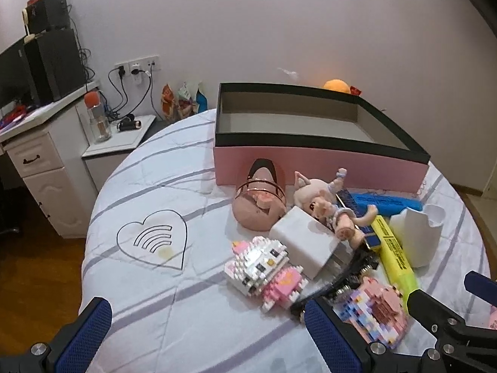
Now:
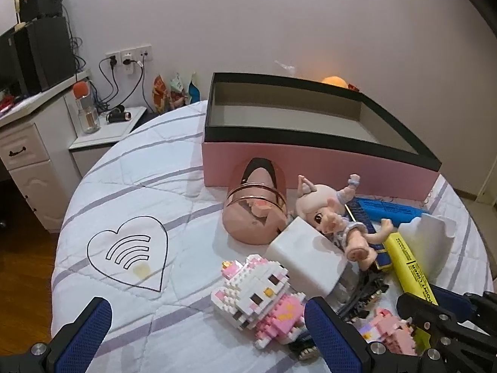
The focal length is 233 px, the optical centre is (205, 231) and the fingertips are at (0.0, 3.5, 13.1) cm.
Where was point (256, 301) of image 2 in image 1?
[261, 269]
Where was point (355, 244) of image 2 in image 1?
[343, 224]
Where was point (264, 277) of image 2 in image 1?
[266, 251]
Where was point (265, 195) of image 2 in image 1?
[267, 188]
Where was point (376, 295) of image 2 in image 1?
[367, 270]
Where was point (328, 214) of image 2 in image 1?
[319, 201]
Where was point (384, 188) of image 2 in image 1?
[377, 182]
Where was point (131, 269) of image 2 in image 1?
[156, 252]
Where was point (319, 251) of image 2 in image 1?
[313, 233]
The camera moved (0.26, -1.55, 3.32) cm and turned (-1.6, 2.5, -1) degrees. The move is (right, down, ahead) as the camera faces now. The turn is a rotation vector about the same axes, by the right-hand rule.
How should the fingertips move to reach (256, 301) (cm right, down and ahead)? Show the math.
Match in image 1: (261, 269)
Lens distortion: small
With the camera's turn undone = (261, 269) rotated by (1.6, -2.5, 1) degrees = (250, 263)
Disparity in y = 263 - 301 = -38 px
Pixels from centre = 263 - 231 = 32 px
Depth = (focal length × move down - pixels from centre × move ahead) / disparity = (233 × (-1.55) - 32 × 3.32) / (-38) = (-361.15 - 106.24) / (-38) = -467.39 / (-38) = 12.3 cm
Right of the camera ≈ 2.8 cm
Down from the camera ≈ 3.9 cm
Offset = (right, down, depth) - fingertips = (2.8, 3.9, 12.3) - (0.0, 3.5, 13.1) = (2.8, 0.4, -0.8) cm
Between the fingers? maybe
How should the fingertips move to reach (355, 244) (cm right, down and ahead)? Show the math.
Match in image 1: (343, 224)
Lens distortion: too large to triangulate
Depth by eye ≈ 12.3 cm
Right of the camera ≈ 9.3 cm
Down from the camera ≈ 0.8 cm
Offset = (right, down, depth) - fingertips = (9.3, 0.8, 12.3) - (0.0, 3.5, 13.1) = (9.3, -2.7, -0.8) cm
Between the fingers? no
